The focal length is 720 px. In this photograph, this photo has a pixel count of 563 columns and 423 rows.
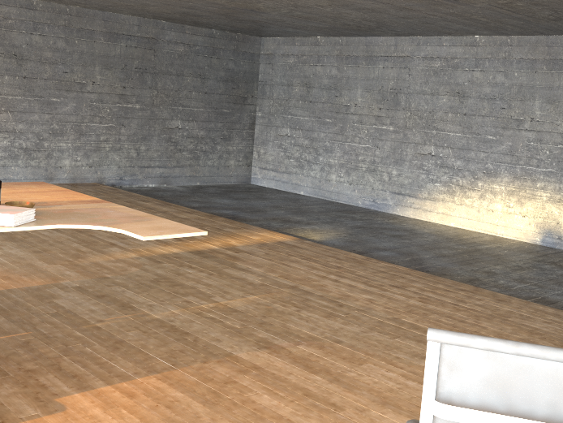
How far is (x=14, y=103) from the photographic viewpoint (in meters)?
9.86

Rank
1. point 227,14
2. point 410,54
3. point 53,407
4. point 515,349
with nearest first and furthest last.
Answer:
point 515,349, point 53,407, point 227,14, point 410,54

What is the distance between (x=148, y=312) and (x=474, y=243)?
16.1 ft

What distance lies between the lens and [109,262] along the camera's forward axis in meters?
6.05

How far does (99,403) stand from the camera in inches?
134

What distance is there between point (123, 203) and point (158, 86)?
2829 mm

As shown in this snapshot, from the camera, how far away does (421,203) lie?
1011 centimetres

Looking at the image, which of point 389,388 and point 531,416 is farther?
point 389,388

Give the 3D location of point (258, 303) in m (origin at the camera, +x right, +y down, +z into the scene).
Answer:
(-0.16, 0.65, 5.16)

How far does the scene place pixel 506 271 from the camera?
23.4 ft

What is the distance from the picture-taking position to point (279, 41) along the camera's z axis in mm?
12146

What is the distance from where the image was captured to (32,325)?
4391 millimetres

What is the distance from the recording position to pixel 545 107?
8608mm

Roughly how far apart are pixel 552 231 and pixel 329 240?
2844 millimetres

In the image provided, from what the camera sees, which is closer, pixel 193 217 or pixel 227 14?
pixel 193 217

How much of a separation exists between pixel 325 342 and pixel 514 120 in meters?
5.61

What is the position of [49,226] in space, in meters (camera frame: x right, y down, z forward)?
(-1.14, 0.07, 3.63)

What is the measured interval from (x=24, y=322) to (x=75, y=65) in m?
6.65

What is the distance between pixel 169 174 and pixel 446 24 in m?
5.30

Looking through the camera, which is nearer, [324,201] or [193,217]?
[193,217]

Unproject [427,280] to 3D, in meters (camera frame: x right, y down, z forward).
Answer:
(1.26, 0.60, 6.18)

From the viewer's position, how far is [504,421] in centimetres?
138

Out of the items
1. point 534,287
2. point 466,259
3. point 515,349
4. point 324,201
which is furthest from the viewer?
point 324,201
